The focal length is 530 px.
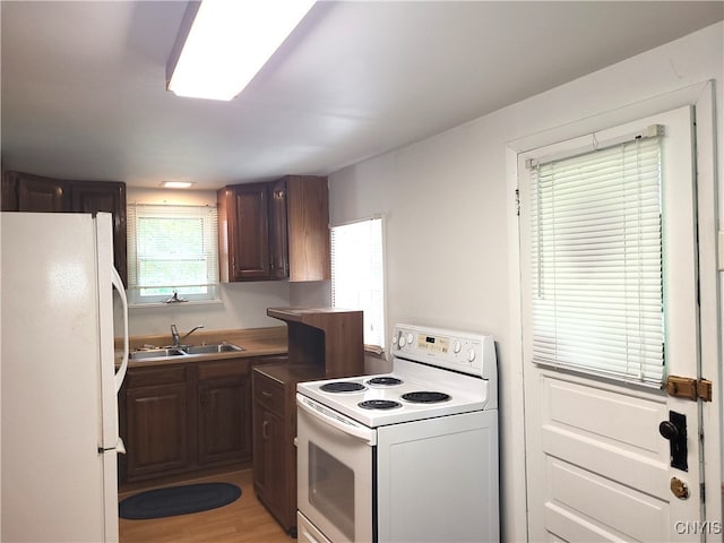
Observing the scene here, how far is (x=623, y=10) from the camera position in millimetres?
1476

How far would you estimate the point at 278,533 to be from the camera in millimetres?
3109

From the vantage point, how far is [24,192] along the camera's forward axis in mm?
3506

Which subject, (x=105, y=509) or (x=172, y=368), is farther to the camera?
(x=172, y=368)

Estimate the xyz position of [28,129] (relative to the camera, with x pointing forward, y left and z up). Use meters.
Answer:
(2.54, 1.58, 0.68)

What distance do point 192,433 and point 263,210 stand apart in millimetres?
1761

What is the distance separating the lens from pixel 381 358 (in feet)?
10.9

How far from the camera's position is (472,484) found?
2293mm

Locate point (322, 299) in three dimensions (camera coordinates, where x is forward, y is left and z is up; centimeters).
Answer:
(423, 31, -22)

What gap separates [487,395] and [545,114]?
3.98 ft

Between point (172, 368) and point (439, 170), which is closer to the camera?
point (439, 170)

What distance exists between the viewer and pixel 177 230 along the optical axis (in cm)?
459

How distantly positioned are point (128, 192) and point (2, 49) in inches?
114

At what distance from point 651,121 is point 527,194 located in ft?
1.91

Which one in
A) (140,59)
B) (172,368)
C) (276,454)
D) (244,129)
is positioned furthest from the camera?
(172,368)

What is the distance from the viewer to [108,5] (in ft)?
4.51

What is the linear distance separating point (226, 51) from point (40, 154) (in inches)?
82.8

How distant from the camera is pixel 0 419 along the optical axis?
6.20 feet

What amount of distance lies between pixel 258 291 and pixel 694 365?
3.79 m

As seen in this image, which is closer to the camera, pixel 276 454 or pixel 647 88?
pixel 647 88

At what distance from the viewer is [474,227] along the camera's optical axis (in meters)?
2.56

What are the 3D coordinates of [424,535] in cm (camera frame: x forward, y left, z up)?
(216, -25, -107)

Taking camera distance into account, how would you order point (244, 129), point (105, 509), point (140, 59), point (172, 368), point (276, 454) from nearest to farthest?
point (140, 59)
point (105, 509)
point (244, 129)
point (276, 454)
point (172, 368)
